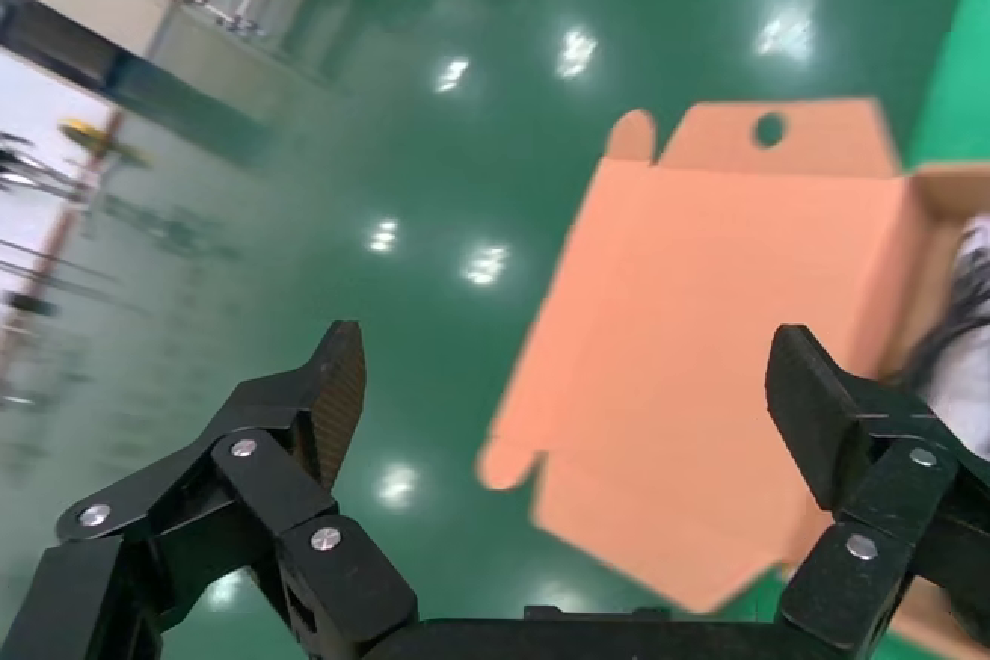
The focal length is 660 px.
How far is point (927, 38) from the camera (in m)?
0.423
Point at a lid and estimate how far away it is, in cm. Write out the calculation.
Location: (734, 343)
Opposite edges: (618, 571), (808, 102)
Apparent size = √((808 - 618)² + (571 - 102)²) = 506 px
Real size ≈ 34.9 cm
Depth = focal length × real size / apparent size = 660 × 34.9 / 506 = 45.5 cm
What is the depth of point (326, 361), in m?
0.136
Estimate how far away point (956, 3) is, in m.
0.419
